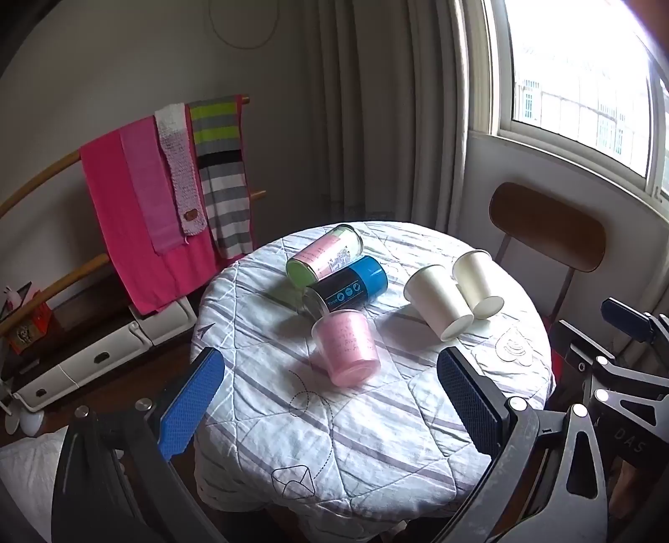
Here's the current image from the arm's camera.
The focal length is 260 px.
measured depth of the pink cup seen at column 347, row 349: 25 cm
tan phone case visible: No
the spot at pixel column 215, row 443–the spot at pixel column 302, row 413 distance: 10 cm
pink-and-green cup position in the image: column 323, row 256
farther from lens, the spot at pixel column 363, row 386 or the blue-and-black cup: The blue-and-black cup
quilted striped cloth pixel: column 335, row 439
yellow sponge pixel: No yellow sponge visible
